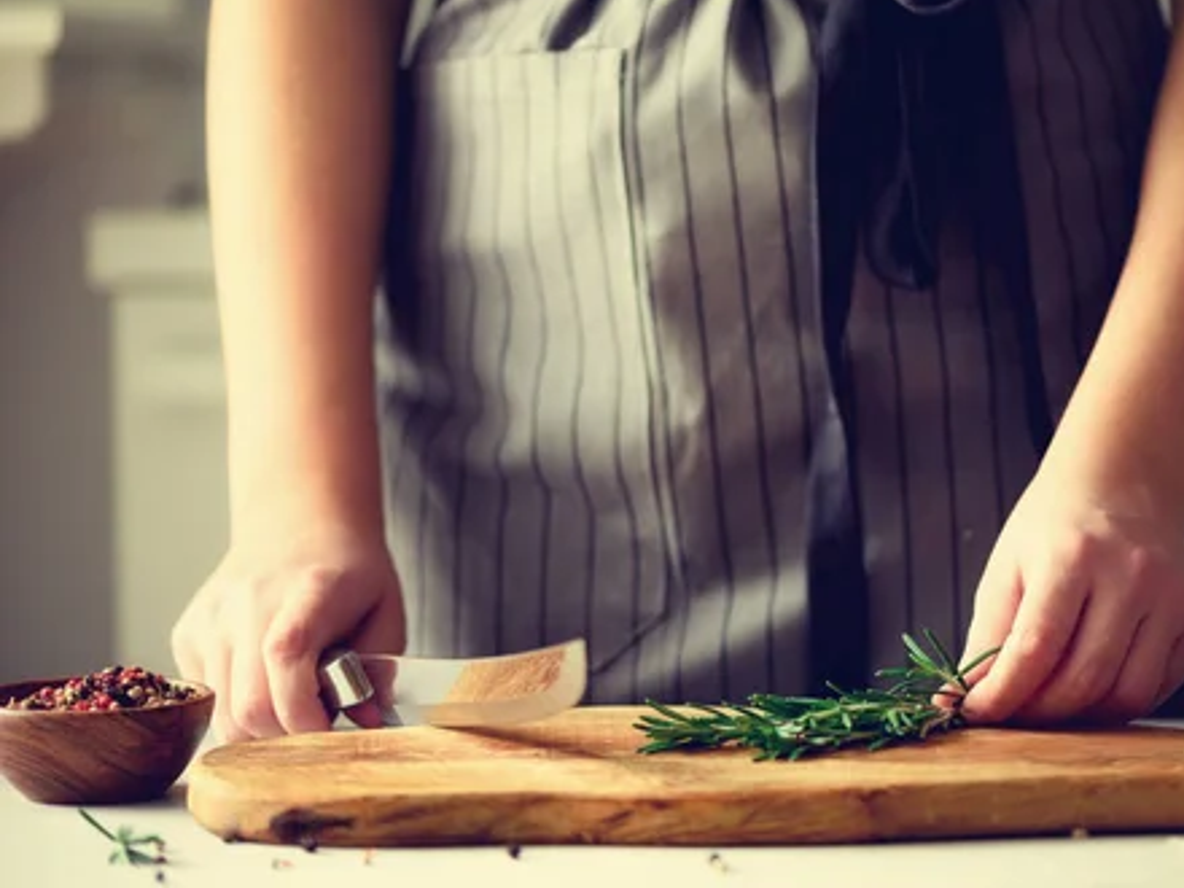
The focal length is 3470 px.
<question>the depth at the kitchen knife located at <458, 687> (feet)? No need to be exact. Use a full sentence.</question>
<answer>Along the camera's viewing axis, the kitchen knife located at <458, 687> is 5 ft out.</answer>
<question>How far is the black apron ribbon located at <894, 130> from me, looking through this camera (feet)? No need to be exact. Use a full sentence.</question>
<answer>The distance from the camera to the black apron ribbon located at <894, 130> is 5 ft.</answer>
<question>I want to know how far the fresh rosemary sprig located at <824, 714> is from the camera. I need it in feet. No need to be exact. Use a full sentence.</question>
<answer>The photo places the fresh rosemary sprig located at <824, 714> at a depth of 4 ft.</answer>
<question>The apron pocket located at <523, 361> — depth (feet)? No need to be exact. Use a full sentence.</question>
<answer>The scene depth at the apron pocket located at <523, 361> is 5 ft.</answer>
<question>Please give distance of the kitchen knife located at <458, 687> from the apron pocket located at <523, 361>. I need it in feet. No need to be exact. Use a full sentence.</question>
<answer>The vector from the kitchen knife located at <458, 687> to the apron pocket located at <523, 361> has a length of 1 ft.</answer>
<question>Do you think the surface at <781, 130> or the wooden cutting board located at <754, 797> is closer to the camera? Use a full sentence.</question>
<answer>Checking the surface at <781, 130> against the wooden cutting board located at <754, 797>, the one with less depth is the wooden cutting board located at <754, 797>.</answer>
